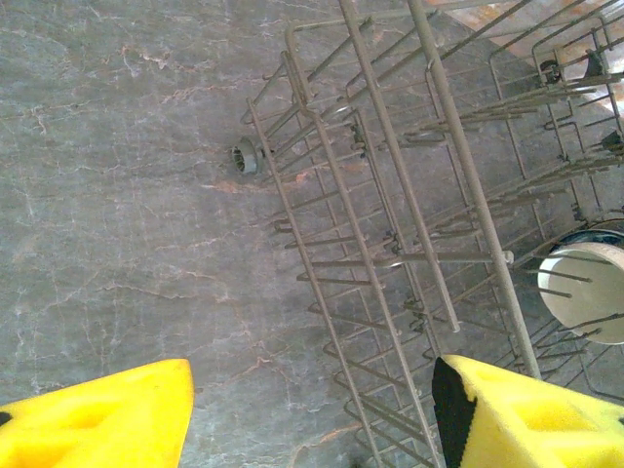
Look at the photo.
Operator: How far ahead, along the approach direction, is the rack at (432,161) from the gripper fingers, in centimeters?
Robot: 38.8
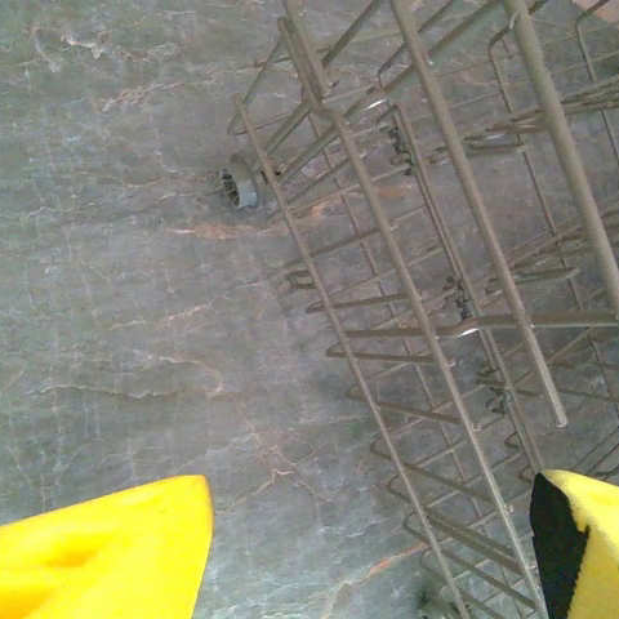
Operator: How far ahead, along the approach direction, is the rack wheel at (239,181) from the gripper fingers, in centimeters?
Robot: 23.3
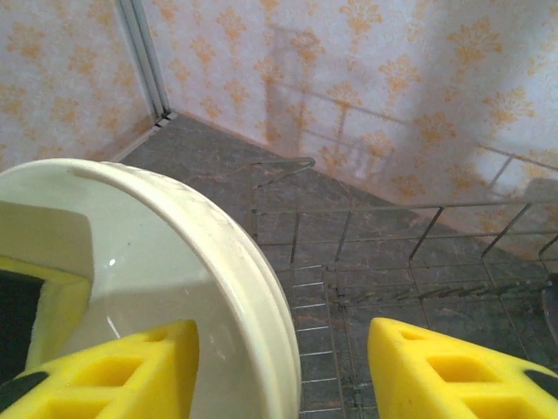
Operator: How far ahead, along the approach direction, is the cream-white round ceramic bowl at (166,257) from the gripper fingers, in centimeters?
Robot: 3.7
